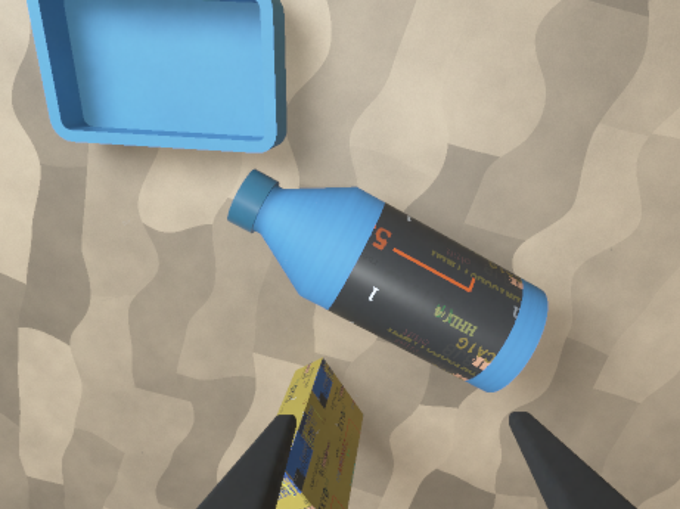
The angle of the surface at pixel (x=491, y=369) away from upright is 76 deg.
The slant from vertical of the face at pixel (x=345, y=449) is 0 deg.
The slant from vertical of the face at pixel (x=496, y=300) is 44 deg.
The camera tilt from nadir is 21 deg.
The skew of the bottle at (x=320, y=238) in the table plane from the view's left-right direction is 27 deg.
